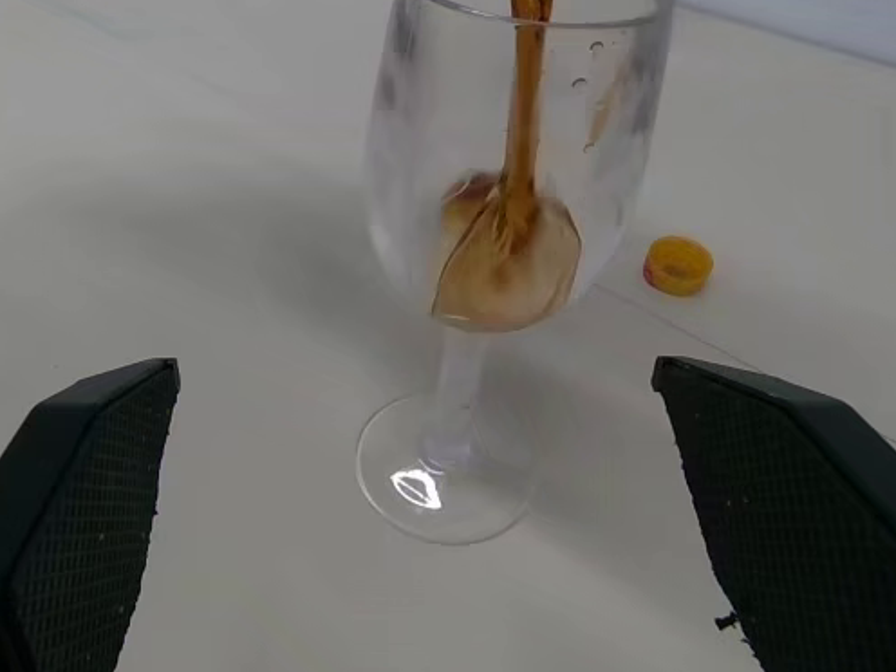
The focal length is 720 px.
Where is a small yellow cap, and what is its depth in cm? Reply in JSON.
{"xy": [678, 264], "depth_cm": 34.3}
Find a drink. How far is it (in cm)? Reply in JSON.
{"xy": [521, 94], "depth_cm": 14.2}
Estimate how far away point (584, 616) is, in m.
0.23
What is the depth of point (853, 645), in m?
0.06
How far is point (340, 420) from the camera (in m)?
0.28
